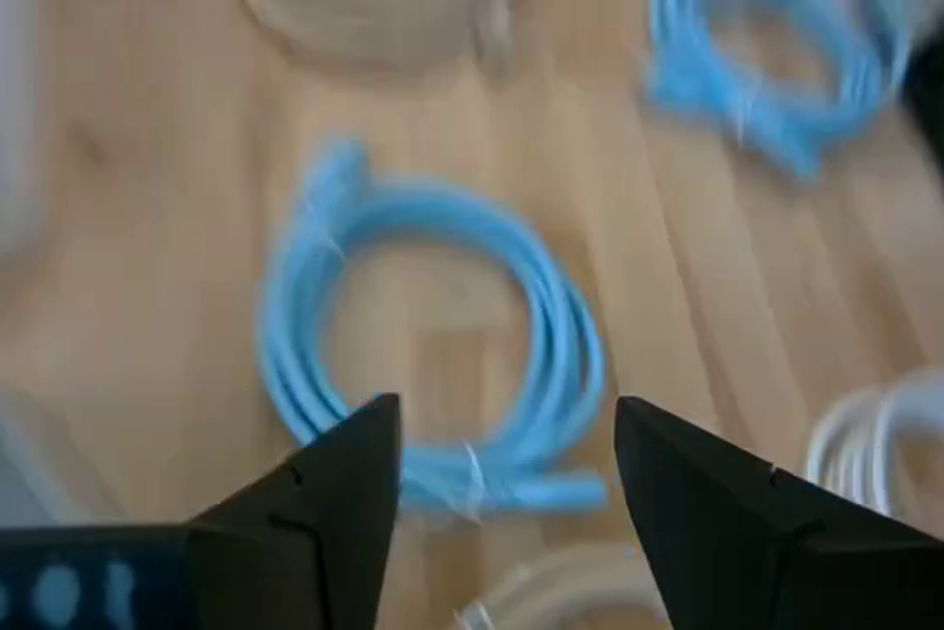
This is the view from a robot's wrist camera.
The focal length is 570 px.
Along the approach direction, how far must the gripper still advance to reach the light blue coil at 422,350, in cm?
11.0 cm
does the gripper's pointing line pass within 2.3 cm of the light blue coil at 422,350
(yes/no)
No
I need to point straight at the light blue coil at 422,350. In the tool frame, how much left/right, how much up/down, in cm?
Left 2.7 cm; down 3.2 cm
